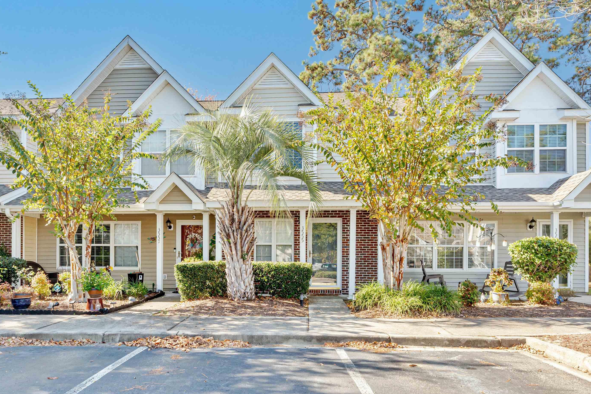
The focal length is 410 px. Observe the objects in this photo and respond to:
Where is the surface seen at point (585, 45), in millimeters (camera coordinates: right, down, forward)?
(14688, -7660, 20653)

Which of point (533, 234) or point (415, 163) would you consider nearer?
point (415, 163)

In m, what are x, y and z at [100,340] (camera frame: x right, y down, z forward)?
(-3.36, 2.47, 7.08)

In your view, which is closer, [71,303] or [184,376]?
[184,376]

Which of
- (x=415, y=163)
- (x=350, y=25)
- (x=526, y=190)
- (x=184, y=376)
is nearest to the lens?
(x=184, y=376)

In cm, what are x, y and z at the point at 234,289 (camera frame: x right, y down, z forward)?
(-151, 226, 1010)

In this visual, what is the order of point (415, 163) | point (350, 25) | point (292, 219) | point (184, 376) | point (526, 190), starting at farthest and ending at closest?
point (350, 25)
point (526, 190)
point (292, 219)
point (415, 163)
point (184, 376)

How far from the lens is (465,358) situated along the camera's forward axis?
20.4 ft

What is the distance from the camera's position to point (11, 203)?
489 inches

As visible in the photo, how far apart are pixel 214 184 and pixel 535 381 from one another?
10597 mm

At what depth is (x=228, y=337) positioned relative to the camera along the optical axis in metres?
7.09

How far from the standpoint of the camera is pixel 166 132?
1364 cm

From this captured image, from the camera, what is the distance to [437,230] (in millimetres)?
13531

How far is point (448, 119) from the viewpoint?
8.86m

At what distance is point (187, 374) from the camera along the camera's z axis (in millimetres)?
5292

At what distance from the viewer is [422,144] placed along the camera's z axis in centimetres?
881

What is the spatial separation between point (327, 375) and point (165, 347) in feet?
9.38

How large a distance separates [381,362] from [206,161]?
612 cm

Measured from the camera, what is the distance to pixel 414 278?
43.8 ft

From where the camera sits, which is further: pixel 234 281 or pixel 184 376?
pixel 234 281

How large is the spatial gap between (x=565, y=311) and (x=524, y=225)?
4537 mm

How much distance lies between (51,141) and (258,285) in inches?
235

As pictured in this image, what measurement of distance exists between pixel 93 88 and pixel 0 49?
11.3 feet
